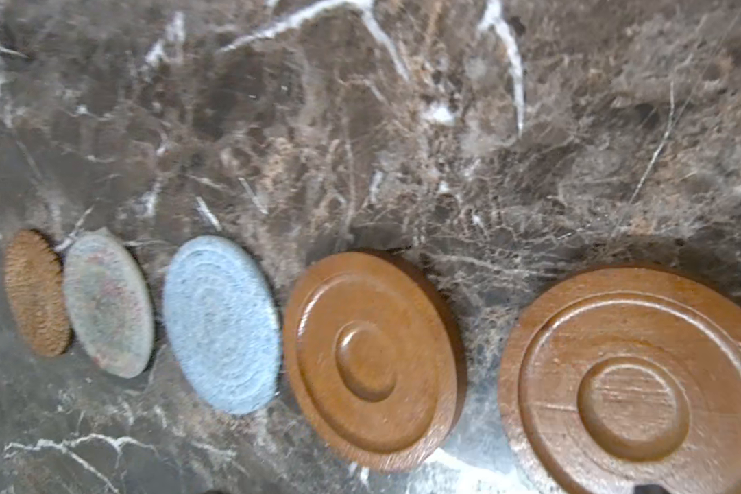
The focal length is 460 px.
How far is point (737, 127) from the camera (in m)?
0.158
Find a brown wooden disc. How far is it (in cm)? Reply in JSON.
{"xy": [372, 341], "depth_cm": 23.8}
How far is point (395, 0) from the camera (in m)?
0.210
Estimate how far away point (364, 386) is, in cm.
24.5
